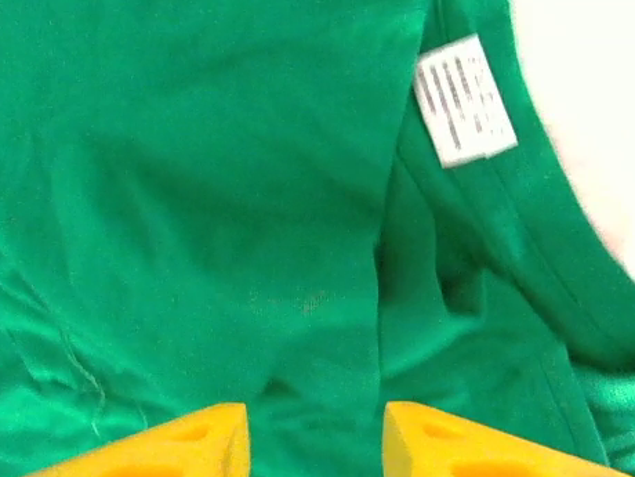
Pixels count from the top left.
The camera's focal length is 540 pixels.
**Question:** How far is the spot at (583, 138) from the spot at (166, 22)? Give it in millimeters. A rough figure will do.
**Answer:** 124 mm

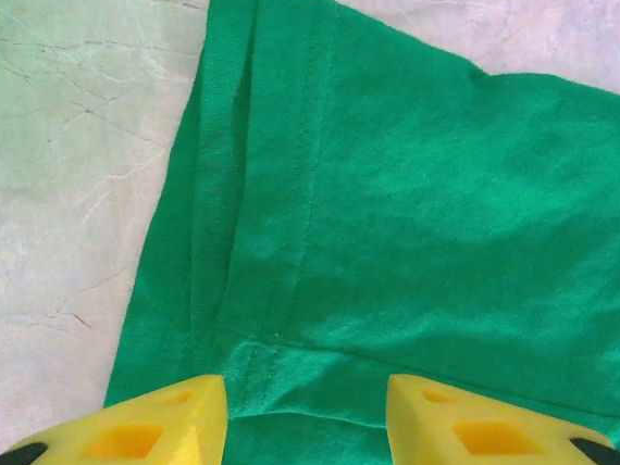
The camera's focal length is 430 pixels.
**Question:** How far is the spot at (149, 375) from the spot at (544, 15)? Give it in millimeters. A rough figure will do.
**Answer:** 162 mm

